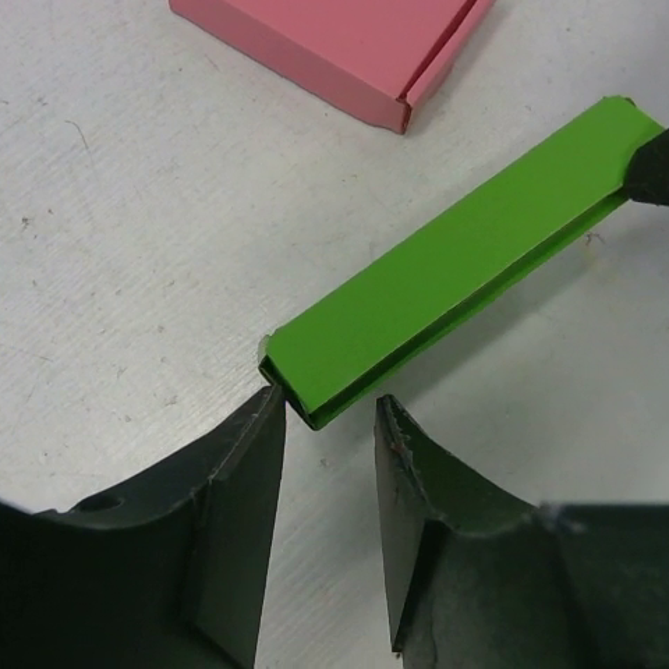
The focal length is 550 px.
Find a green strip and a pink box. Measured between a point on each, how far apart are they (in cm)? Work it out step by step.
Green strip: at (428, 285), depth ≈ 15.1 cm
Pink box: at (372, 56), depth ≈ 22.2 cm
Offset across the image ≈ 10.1 cm
Depth offset = 22.2 - 15.1 = 7.1 cm
Total distance = sqrt(offset across the image^2 + depth offset^2) = sqrt(10.1^2 + 7.1^2) = 12.3 cm
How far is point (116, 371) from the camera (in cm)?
23.0
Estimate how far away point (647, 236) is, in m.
0.234
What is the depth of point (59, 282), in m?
0.236
